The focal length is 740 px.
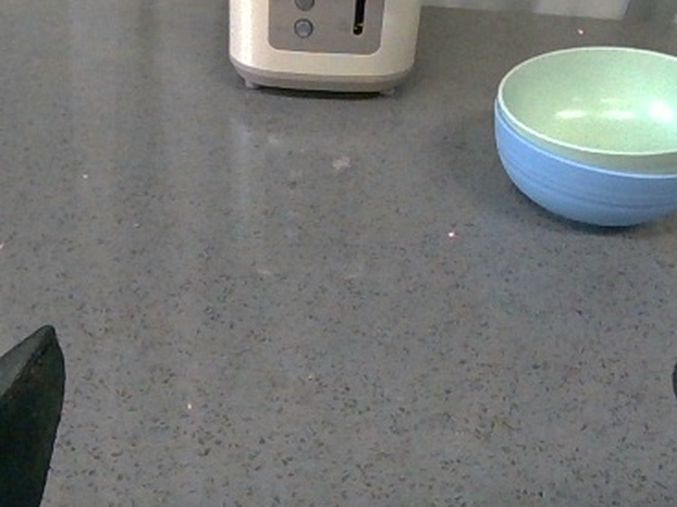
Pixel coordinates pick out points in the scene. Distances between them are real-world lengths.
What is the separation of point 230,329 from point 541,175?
20.2 cm

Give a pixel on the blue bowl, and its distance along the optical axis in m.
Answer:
(602, 186), 0.416 m

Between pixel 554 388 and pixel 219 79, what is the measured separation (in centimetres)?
38.3

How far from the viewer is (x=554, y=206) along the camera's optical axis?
44.3 cm

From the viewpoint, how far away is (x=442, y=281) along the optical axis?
40.6 cm

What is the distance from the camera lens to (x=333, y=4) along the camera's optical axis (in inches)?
20.69

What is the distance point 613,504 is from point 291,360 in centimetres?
14.8

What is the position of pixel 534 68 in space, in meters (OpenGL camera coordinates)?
(0.130, 0.123, -0.487)

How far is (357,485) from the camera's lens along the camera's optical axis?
11.80 inches

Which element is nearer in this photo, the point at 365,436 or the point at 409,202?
the point at 365,436

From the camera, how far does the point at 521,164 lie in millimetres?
442

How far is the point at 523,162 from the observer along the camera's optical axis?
17.29 inches

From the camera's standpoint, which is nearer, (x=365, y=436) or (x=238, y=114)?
(x=365, y=436)

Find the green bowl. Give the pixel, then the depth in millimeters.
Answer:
[619,107], 510 millimeters

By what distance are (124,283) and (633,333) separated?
0.867 ft

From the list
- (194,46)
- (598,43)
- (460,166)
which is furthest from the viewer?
(598,43)

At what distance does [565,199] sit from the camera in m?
0.43

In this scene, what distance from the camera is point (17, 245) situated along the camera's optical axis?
406mm

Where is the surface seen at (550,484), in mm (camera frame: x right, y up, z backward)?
(85, -93, -308)
